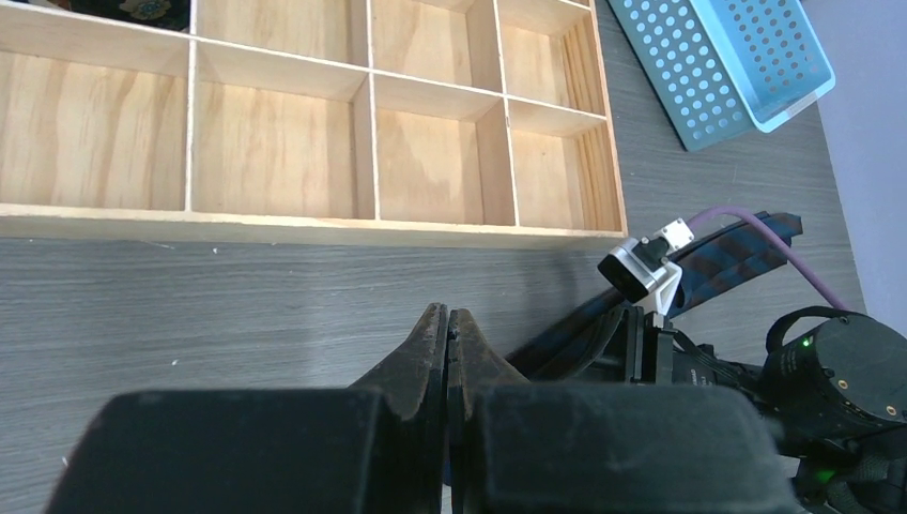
| the light wooden tray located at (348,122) ahead of fingertips along the tool axis (cm) | 22.2 |
| the light wooden tray left/right of gripper | left |
